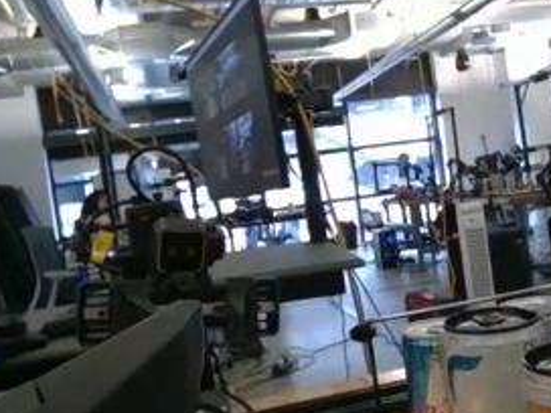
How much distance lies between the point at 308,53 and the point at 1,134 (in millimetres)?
2538

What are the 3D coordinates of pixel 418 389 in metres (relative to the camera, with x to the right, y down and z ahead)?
(0.100, 0.128, 0.447)

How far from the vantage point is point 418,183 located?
5.222 meters

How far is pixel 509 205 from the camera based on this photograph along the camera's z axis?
15.305 ft

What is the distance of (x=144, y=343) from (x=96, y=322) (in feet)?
1.715

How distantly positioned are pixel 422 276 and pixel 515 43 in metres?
2.088

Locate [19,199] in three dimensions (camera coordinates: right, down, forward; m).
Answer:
(-2.011, -0.054, 5.414)

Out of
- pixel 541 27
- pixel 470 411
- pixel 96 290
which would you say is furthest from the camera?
pixel 541 27

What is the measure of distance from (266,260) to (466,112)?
4256 mm

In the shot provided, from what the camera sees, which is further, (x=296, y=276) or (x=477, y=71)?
(x=477, y=71)

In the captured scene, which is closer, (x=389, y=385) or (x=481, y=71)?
(x=389, y=385)

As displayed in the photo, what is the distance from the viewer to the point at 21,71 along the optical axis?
5.294m

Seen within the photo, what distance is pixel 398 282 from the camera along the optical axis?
15.661ft

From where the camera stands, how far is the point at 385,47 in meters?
5.279

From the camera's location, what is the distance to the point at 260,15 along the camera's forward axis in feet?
3.886

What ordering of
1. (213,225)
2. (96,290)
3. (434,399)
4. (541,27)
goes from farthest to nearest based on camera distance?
(541,27)
(213,225)
(96,290)
(434,399)

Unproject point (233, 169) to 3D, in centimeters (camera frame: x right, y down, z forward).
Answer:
(-8.3, -7.8, 139.7)

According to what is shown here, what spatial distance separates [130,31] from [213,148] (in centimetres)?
386.1

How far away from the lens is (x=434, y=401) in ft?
1.418

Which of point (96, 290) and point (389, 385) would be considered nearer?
point (96, 290)

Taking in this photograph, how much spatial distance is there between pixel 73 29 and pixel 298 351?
8.388 feet

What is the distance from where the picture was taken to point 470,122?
5.231 meters

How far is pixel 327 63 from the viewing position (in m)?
5.393
